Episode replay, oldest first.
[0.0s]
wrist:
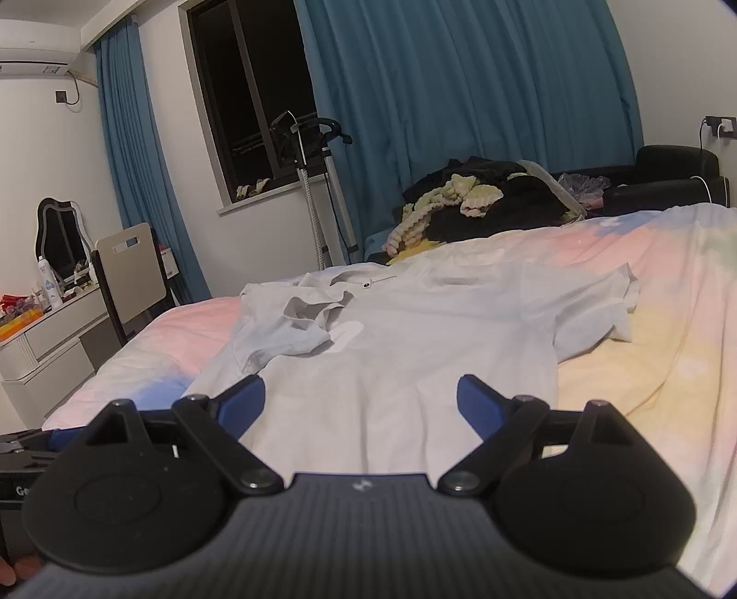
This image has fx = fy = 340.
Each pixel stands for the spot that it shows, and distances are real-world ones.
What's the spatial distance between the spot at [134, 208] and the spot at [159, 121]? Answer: approx 0.55 m
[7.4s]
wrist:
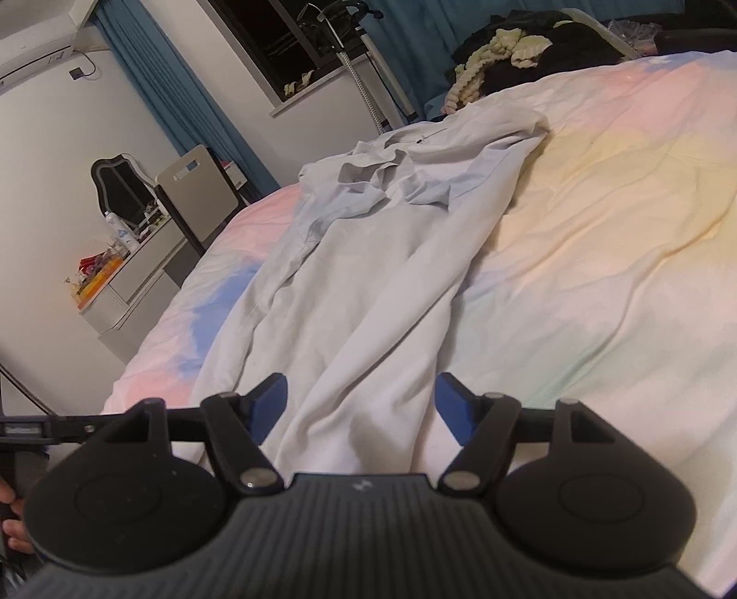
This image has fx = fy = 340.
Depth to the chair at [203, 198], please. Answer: About 1.28 m.
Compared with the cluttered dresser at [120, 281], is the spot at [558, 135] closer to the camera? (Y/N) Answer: Y
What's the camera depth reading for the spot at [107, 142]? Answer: 1.39 m, roughly.
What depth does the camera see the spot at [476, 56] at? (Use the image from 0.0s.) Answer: Somewhere near 1.26 m.
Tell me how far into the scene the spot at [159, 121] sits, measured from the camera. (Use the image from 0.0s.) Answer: About 1.60 m from the camera.
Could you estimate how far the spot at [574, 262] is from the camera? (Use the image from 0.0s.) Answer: Approximately 0.45 m.
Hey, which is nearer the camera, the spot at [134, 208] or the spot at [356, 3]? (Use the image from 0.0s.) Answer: The spot at [356, 3] is closer to the camera.
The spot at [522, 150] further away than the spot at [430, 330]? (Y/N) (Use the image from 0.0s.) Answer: Y
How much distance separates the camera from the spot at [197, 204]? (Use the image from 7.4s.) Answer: Approximately 1.26 m.
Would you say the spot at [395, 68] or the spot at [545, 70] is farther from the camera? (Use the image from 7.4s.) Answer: The spot at [395, 68], it's more distant.
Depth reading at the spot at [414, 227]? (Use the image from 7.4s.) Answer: About 0.34 m from the camera.
